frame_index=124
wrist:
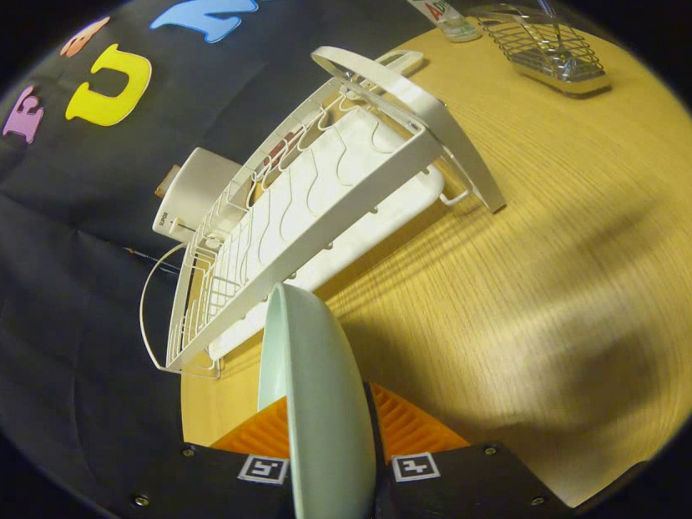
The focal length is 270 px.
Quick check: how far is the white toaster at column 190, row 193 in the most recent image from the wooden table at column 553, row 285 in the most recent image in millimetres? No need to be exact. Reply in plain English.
As the crow flies, the white toaster at column 190, row 193 in the most recent image to the wooden table at column 553, row 285 in the most recent image is 470 millimeters.
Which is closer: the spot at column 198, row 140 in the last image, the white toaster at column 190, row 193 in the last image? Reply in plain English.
Between the spot at column 198, row 140 in the last image and the white toaster at column 190, row 193 in the last image, the one closer to the camera is the white toaster at column 190, row 193 in the last image.
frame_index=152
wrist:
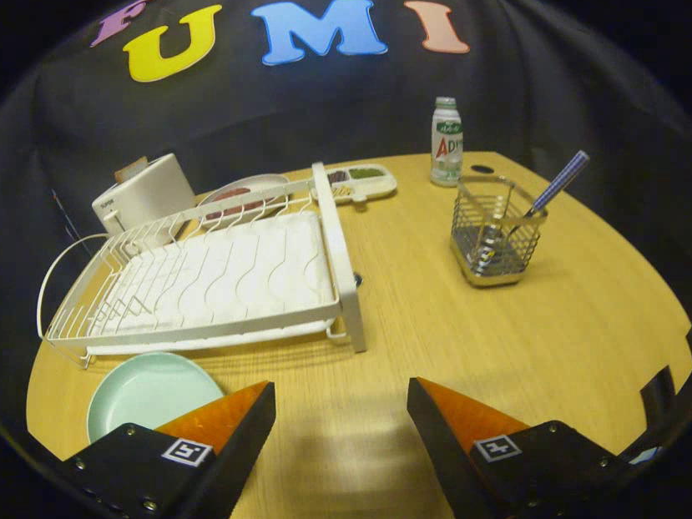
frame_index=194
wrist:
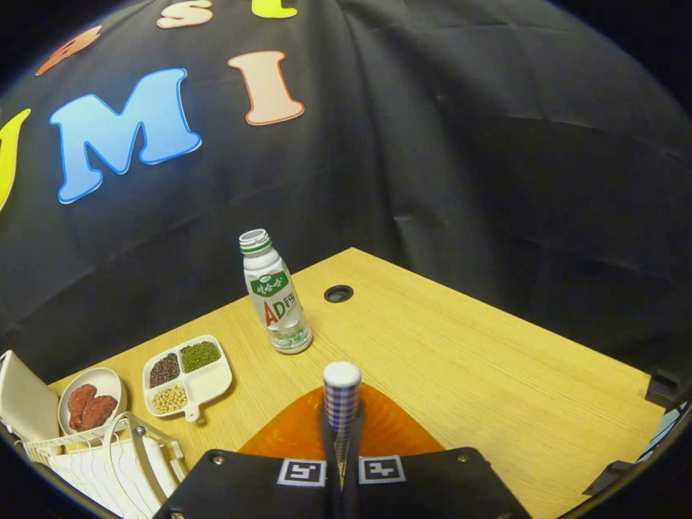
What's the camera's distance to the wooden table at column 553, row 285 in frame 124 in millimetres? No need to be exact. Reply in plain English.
The camera is separated from the wooden table at column 553, row 285 in frame 124 by 114 millimeters.
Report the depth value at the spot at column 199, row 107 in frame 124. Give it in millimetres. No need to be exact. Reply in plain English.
The range from the camera to the spot at column 199, row 107 in frame 124 is 535 millimeters.
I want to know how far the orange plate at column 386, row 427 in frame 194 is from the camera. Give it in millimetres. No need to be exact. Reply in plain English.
The estimated depth of the orange plate at column 386, row 427 in frame 194 from the camera is 89 millimeters.
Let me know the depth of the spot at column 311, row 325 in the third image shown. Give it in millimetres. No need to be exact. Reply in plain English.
The spot at column 311, row 325 in the third image shown has a depth from the camera of 415 millimeters.
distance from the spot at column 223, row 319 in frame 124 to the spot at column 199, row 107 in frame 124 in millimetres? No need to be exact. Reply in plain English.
The segment joining the spot at column 223, row 319 in frame 124 and the spot at column 199, row 107 in frame 124 has a length of 683 millimeters.
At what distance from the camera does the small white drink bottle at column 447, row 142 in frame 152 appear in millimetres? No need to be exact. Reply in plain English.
The depth of the small white drink bottle at column 447, row 142 in frame 152 is 408 millimeters.
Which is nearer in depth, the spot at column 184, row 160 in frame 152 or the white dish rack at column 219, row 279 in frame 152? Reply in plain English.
Between the spot at column 184, row 160 in frame 152 and the white dish rack at column 219, row 279 in frame 152, the lens is nearest to the white dish rack at column 219, row 279 in frame 152.
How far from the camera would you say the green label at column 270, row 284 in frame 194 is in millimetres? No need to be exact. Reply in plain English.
Seen from the camera, the green label at column 270, row 284 in frame 194 lies at a depth of 292 millimeters.
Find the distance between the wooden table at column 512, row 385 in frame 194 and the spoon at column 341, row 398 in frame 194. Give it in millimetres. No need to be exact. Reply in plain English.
distance from the wooden table at column 512, row 385 in frame 194 to the spoon at column 341, row 398 in frame 194 is roughly 269 millimeters
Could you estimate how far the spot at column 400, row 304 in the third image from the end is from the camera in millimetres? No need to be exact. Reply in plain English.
The spot at column 400, row 304 in the third image from the end sits 184 millimeters from the camera.
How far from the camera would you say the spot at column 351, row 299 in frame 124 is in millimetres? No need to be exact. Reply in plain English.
Measured from the camera, the spot at column 351, row 299 in frame 124 is 219 millimeters away.
